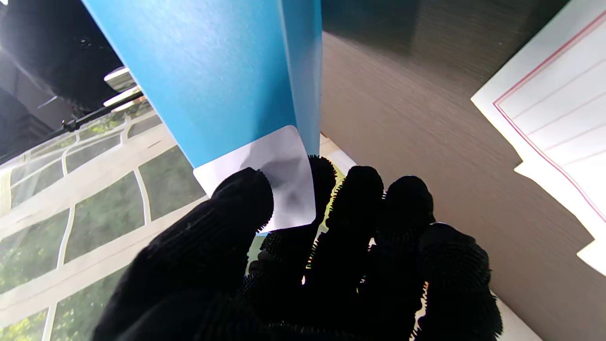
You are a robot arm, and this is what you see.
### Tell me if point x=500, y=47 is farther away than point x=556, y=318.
no

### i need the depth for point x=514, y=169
0.216 metres

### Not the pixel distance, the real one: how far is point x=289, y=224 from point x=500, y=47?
0.189 metres

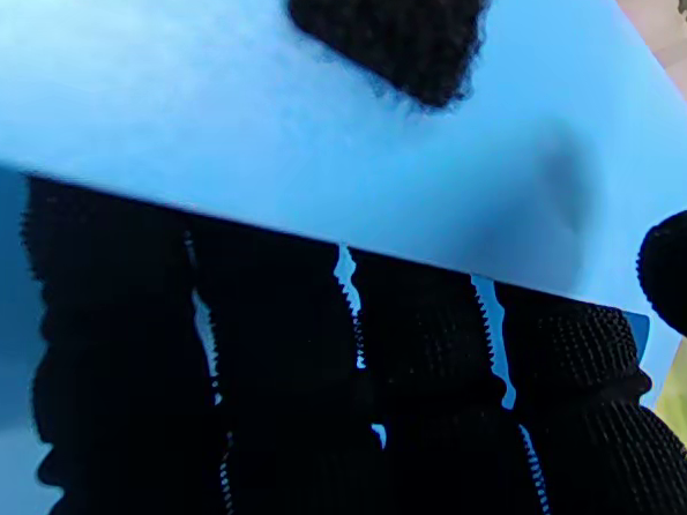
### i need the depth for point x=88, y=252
0.086 metres

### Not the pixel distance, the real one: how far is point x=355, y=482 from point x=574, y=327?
0.044 metres

